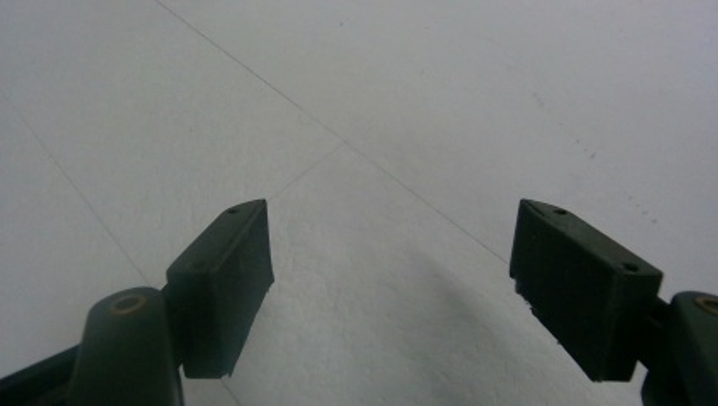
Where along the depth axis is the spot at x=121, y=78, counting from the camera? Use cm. 18.1cm
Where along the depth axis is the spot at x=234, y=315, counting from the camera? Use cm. 7.3cm
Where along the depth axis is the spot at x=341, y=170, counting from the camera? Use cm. 15.4cm
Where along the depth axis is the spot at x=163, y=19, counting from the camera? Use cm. 20.7cm
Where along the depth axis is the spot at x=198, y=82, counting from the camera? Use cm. 18.1cm
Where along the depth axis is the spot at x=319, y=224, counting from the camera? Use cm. 14.1cm
